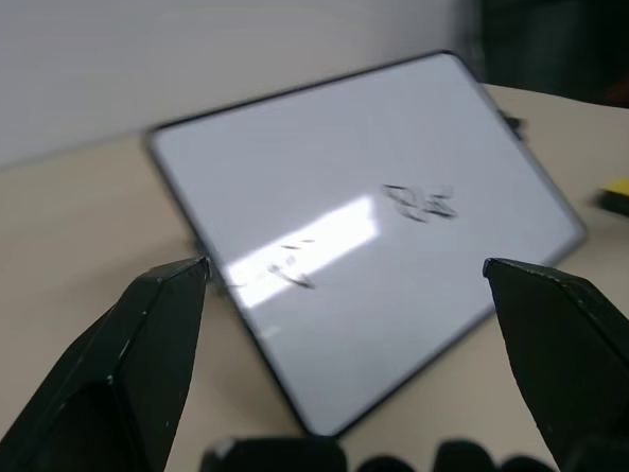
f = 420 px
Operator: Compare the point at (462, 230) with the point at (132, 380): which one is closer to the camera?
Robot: the point at (132, 380)
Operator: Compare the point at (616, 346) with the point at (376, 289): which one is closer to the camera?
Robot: the point at (616, 346)
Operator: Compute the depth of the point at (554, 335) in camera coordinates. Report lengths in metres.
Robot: about 0.076 m
